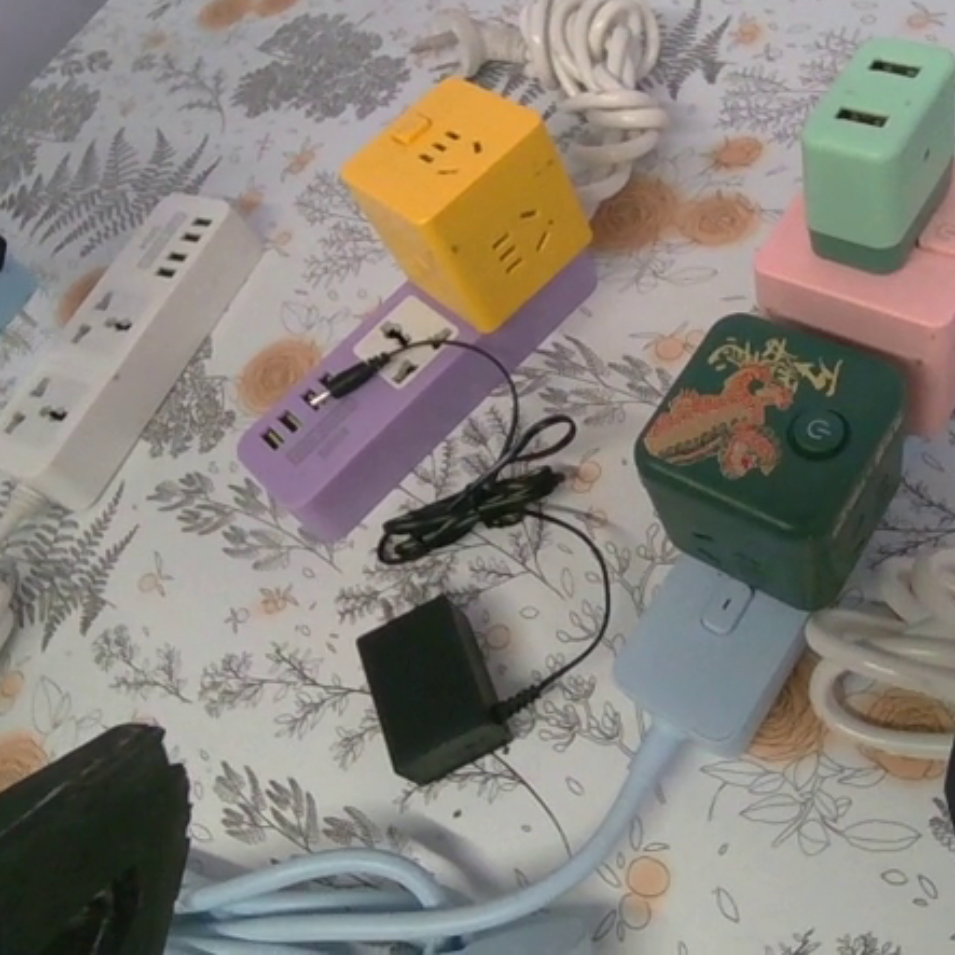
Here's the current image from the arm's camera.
**Question:** In a mirror-image copy of this photo, is the small black adapter @ x=445, y=727 to the left or right of the dark green cube @ x=768, y=449?
**Answer:** right

**Question:** To list the white power strip @ x=95, y=389 ahead of the dark green cube @ x=768, y=449 when naming things across the image from one edge to the other, which edge, right or left, do you begin at?
**Answer:** left

**Question:** Looking from the bottom of the picture upward, is the small black adapter @ x=445, y=727 seen later than the white power strip @ x=95, y=389?
**Answer:** no

**Question:** Would a small pan to the right move the white power strip @ x=95, y=389 closer to the edge of the picture?
**Answer:** yes

